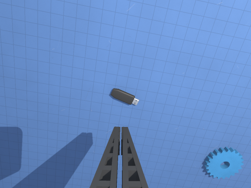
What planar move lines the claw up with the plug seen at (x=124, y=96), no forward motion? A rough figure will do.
right by 0 centimetres, up by 1 centimetre
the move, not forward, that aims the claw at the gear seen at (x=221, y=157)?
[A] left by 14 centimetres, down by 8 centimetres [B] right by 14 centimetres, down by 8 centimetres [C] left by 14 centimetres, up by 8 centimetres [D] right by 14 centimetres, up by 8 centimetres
[B] right by 14 centimetres, down by 8 centimetres
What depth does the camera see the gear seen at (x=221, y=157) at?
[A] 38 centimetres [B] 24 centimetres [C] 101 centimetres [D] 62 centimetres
[B] 24 centimetres
